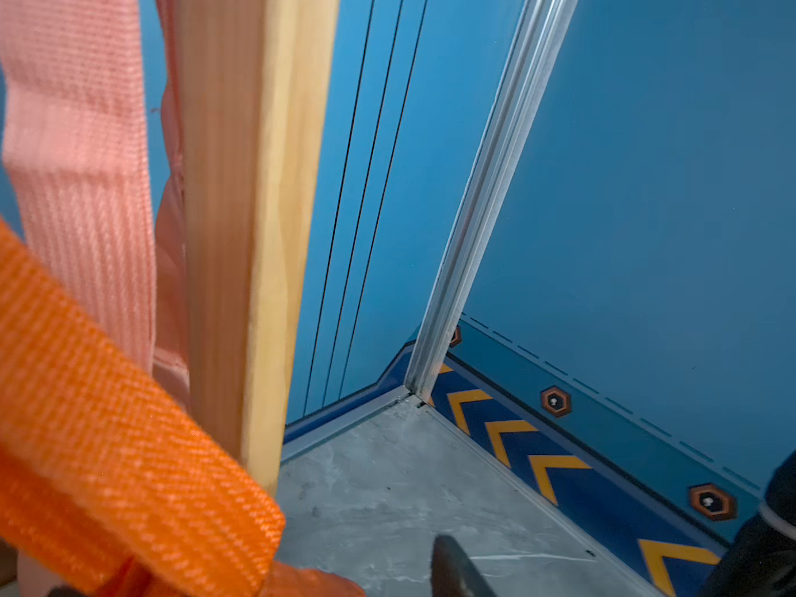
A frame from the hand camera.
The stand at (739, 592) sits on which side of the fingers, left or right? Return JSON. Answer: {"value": "right"}
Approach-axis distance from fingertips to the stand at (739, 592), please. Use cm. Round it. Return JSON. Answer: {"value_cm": 14}
